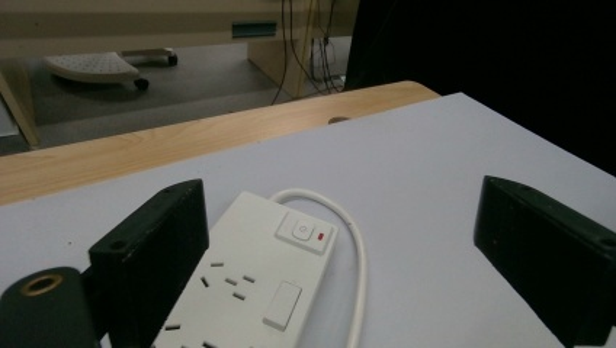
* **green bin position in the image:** Not found
